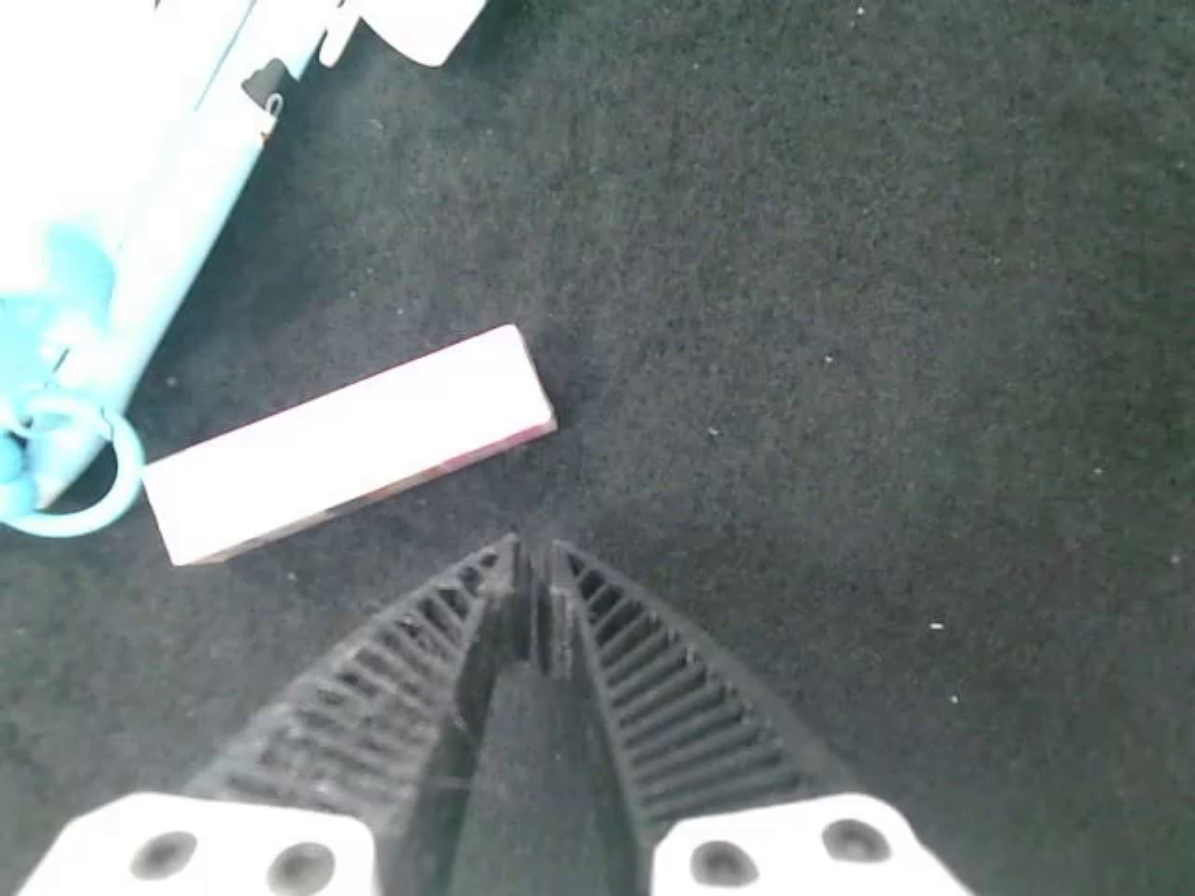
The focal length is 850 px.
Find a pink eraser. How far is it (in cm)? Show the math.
Position in the image: (346, 467)
Endpoints: (157, 522), (537, 375)
Span in pixels = √((537 − 157)² + (522 − 375)²) = 407 px
Actual span ≈ 7.7 cm
Depth = focal length × actual span ÷ span in pixels = 850 × 7.7 ÷ 407 = 16.1 cm
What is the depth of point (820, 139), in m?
0.172
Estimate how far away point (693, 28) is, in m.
0.175
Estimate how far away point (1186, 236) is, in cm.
16.8
